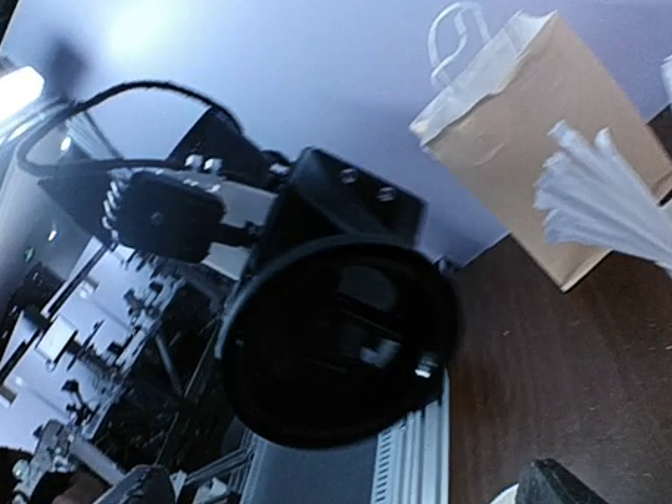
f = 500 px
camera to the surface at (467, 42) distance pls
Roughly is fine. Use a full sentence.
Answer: From the lens, the surface at (467, 42) is about 66 cm away.
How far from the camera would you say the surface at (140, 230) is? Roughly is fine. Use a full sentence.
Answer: The z-distance from the camera to the surface at (140, 230) is 22 cm.
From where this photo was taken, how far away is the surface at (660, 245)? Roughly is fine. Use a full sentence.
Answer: The distance between the lens and the surface at (660, 245) is 34 cm.
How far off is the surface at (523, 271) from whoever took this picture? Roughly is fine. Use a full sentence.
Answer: The range from the camera to the surface at (523, 271) is 69 cm.
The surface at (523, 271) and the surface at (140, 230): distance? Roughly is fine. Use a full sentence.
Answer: distance from the surface at (523, 271) to the surface at (140, 230) is roughly 59 cm
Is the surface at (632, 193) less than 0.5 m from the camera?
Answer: yep
